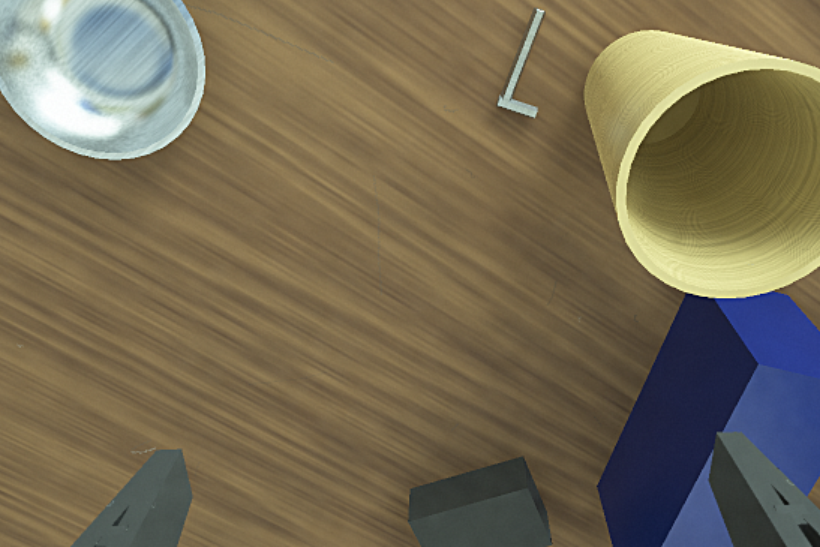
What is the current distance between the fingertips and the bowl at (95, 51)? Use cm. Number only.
26.1

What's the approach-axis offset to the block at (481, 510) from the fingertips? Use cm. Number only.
18.3

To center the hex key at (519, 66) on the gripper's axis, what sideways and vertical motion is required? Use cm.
right by 3.5, then up by 1.6

